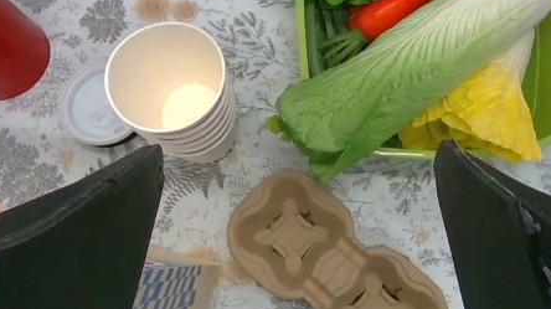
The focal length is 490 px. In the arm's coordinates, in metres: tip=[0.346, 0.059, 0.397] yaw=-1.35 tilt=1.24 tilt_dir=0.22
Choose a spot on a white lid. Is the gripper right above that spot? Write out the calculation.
White lid: pixel (88, 118)
Where the gripper would land: (301, 241)
Error right in the picture ~ -0.230 m
Error up in the picture ~ 0.123 m
Picture right, in the arm's axes = (cos(yaw), sin(yaw)) = (cos(-1.35), sin(-1.35)) = (0.219, -0.976)
Picture up, in the arm's axes = (-sin(yaw), cos(yaw)) = (0.976, 0.219)
Move = error right * picture right + error up * picture up = -0.230 * (0.219, -0.976) + 0.123 * (0.976, 0.219) = (0.070, 0.251) m
Target = tip + move = (0.346, 0.059) + (0.070, 0.251) = (0.416, 0.310) m
Distance to move = sqrt(0.070**2 + 0.251**2) = 0.261 m
Lined up (within 0.02 m)? 0.261 >= 0.02, so no
